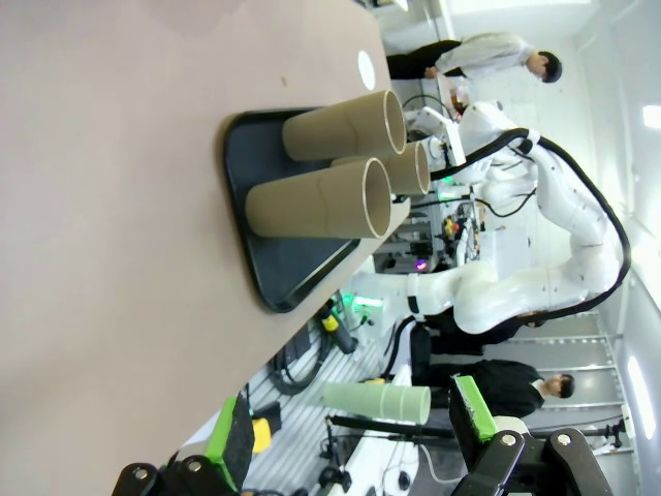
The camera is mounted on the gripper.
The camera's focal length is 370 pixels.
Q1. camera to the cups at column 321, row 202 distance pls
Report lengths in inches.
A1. The cups at column 321, row 202 sits about 15.0in away.

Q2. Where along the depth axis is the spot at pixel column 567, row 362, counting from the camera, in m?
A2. The depth is 3.407m.

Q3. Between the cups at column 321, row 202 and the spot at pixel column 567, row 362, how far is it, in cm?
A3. Straight line: 418.3cm.

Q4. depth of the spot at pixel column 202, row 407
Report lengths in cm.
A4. The camera is 36.5cm from the spot at pixel column 202, row 407.

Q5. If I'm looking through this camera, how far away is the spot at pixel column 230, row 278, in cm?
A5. Approximately 41.7cm.

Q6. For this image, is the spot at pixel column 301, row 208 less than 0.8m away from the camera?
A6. Yes

